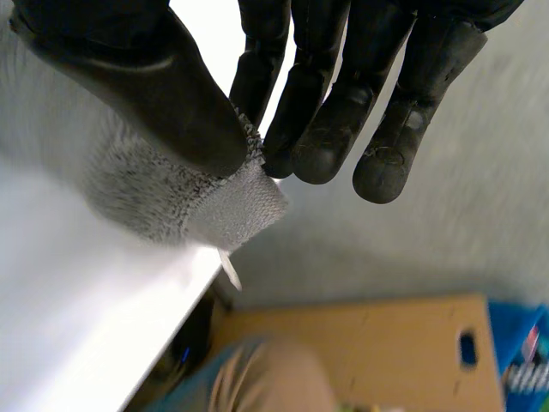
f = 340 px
dist the surface at (516, 82) to the surface at (446, 102)?
A: 12.9 centimeters
B: 8.8 centimeters
Answer: A: 12.9 centimeters
Give me the range from the camera to the surface at (446, 102).
A: 74.7 centimeters
B: 140.0 centimeters
C: 21.2 centimeters
D: 39.8 centimeters
Answer: A: 74.7 centimeters
Find the distance between the surface at (516, 82) and the camera.
A: 67.0 centimeters
B: 36.8 centimeters
Answer: A: 67.0 centimeters
